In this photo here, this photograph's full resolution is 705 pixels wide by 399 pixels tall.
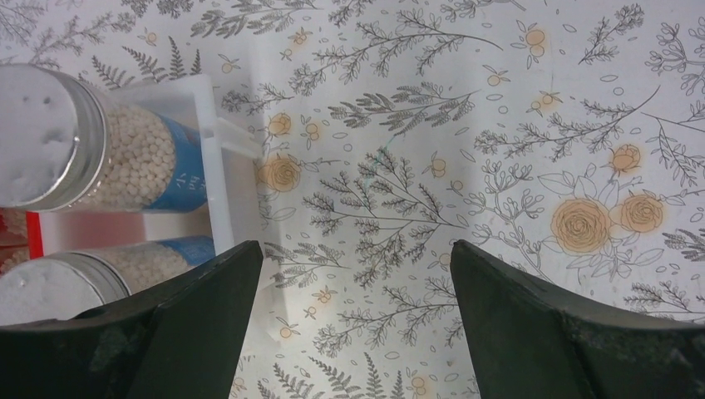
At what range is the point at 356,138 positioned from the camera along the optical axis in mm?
276

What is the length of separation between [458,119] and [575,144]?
8.4cm

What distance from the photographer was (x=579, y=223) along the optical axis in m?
0.25

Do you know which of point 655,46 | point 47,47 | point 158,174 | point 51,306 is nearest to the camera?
point 51,306

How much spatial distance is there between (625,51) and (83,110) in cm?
32.7

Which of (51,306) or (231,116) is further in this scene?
(231,116)

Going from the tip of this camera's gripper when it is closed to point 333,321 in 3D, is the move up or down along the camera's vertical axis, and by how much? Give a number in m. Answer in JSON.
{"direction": "down", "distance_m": 0.072}

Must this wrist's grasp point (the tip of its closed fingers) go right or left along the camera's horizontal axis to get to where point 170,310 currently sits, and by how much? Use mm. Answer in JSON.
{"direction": "left", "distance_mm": 41}

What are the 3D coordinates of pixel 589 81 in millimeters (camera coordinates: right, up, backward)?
(167, 88, -255)

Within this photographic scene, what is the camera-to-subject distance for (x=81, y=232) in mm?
236

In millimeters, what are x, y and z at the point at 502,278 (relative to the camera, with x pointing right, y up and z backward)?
(40, -20, -98)

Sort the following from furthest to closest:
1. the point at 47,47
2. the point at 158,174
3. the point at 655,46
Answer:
1. the point at 47,47
2. the point at 655,46
3. the point at 158,174

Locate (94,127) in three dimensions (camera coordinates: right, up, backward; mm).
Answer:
(-104, 30, -141)

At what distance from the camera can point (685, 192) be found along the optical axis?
24.5cm

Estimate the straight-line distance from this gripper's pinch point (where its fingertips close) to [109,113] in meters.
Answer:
0.12

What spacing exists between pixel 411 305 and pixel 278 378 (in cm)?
11.9

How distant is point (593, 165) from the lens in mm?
253

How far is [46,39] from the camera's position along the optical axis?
0.31 m

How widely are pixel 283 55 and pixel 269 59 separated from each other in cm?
1.2

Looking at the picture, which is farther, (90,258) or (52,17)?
(52,17)

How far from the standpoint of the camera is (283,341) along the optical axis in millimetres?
279

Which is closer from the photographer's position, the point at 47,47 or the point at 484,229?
the point at 484,229

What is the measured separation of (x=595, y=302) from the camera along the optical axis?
0.08m

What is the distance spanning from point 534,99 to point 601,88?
4.6 cm

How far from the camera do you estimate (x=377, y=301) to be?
0.888ft

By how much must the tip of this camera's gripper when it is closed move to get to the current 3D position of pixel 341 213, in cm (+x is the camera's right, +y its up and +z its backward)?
(-1.0, 1.1, -12.6)

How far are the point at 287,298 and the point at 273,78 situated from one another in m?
0.17
